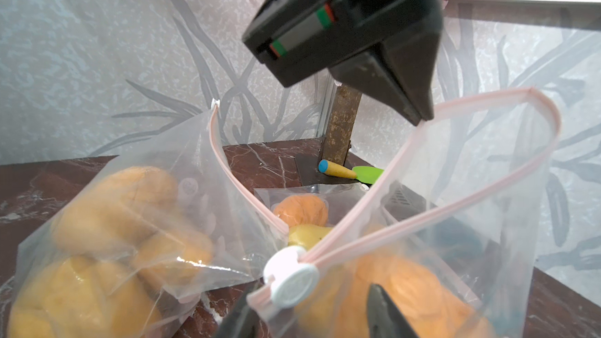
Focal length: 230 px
> What's the fingertip-to-target distance if the target is the bag at x=163, y=234?
11.0 centimeters
> What's the fingertip-to-target distance if the target is the wrinkled orange potato at x=300, y=209?
19.3 centimeters
> What's the fingertip-to-target distance if the target is the wrinkled yellow potato at x=108, y=219?
15.9 centimeters
